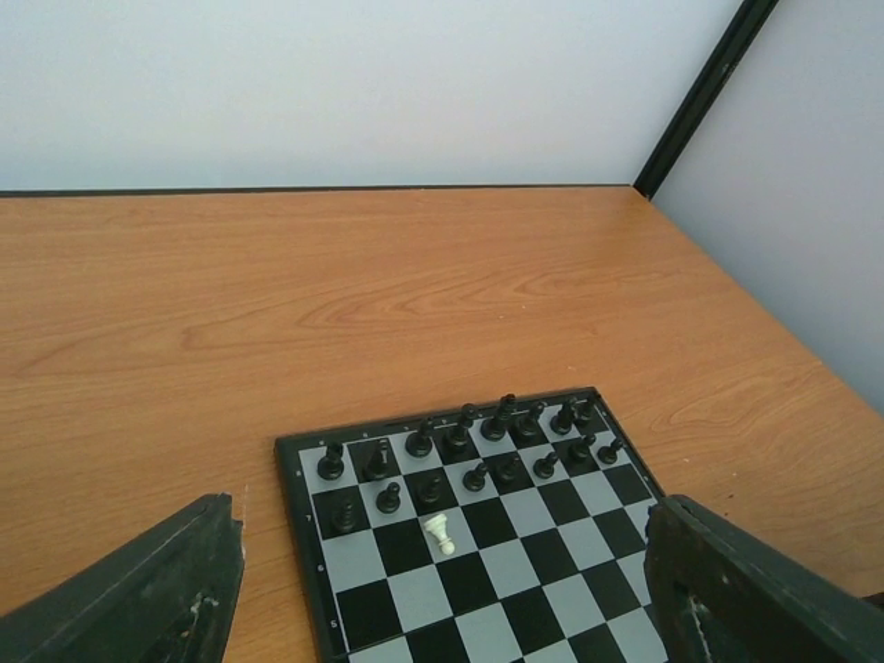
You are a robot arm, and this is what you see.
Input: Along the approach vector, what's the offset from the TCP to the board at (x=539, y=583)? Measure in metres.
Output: 0.174 m
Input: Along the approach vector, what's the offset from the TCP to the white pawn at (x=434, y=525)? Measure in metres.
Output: 0.189 m
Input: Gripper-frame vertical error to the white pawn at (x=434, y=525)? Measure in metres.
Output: down by 0.184 m
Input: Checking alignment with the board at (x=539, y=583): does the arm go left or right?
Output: right
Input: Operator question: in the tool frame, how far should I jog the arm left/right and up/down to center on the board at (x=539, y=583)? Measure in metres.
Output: right by 0.062 m, down by 0.218 m
